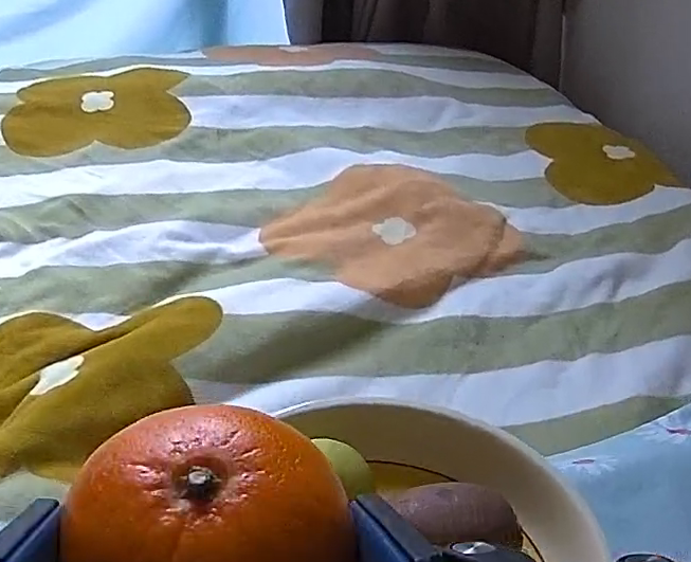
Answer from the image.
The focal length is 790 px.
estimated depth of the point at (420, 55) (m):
1.376
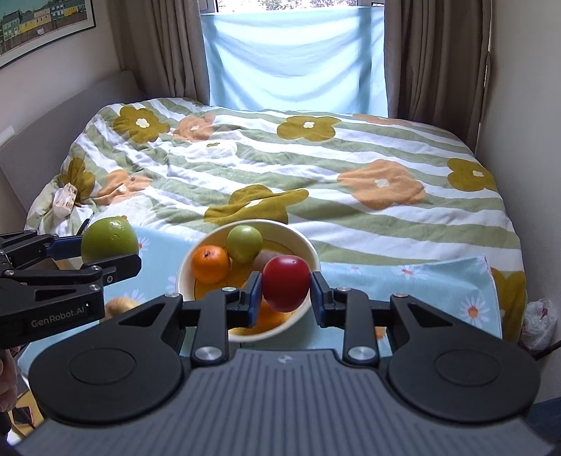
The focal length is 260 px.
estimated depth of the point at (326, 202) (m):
0.736
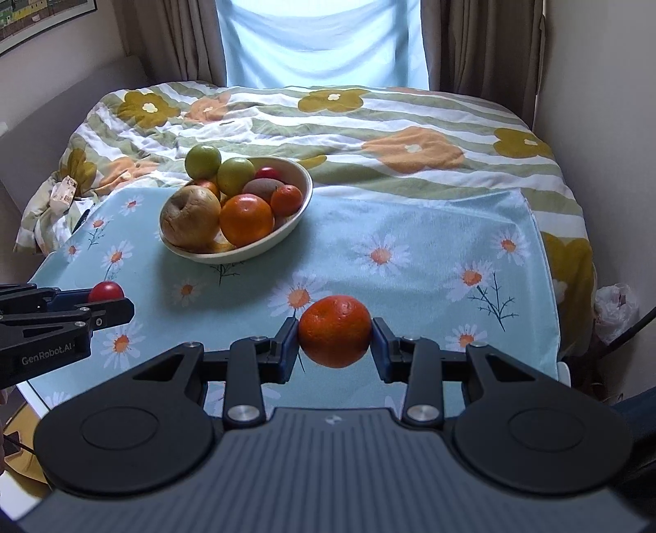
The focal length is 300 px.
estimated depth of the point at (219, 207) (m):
0.328
